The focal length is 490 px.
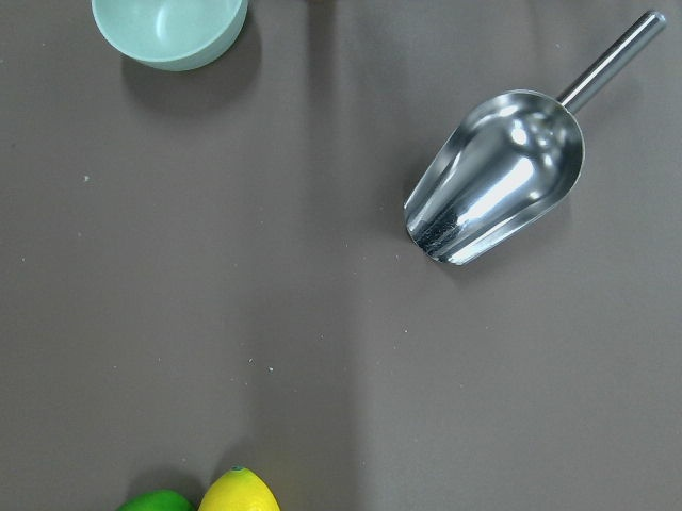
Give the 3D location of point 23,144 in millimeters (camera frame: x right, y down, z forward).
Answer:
(-305, -105, 471)

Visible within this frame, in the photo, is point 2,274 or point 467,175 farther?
point 2,274

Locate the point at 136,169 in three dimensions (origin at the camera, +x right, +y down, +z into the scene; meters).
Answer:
(-0.189, -0.078, 0.454)

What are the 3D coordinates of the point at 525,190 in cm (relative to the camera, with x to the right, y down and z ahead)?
(14.3, -5.0, 38.4)

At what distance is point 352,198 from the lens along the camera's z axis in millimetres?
426

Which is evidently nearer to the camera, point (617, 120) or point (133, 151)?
point (617, 120)

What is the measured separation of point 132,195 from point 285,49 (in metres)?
0.193

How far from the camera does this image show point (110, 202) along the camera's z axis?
45.3cm

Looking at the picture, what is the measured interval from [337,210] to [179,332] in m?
0.174

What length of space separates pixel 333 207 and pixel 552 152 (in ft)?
0.593

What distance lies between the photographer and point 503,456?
388 mm

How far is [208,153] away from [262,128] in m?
0.055

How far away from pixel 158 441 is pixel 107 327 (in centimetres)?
11.0

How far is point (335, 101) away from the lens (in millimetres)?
438

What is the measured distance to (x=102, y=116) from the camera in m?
0.464

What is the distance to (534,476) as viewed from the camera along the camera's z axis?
38.3cm

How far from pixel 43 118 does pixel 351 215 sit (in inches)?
12.35

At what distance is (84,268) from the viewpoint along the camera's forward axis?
0.448m

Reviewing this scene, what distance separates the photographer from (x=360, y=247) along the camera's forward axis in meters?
0.421

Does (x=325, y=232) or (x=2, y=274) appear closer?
(x=325, y=232)

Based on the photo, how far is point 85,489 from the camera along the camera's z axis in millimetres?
425
